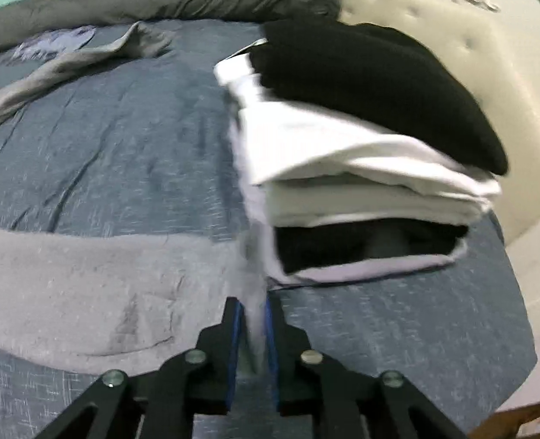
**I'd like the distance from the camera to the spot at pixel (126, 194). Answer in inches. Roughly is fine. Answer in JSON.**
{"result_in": 11}

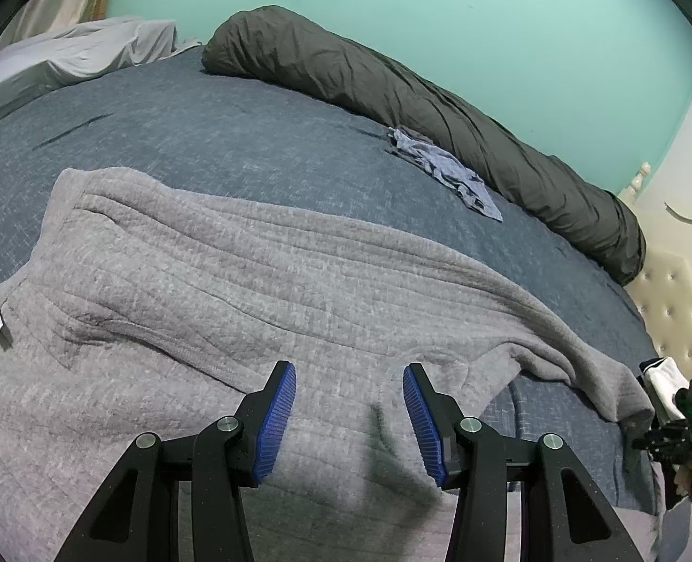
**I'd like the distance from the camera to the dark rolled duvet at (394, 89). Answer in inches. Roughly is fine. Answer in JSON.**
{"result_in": 26}

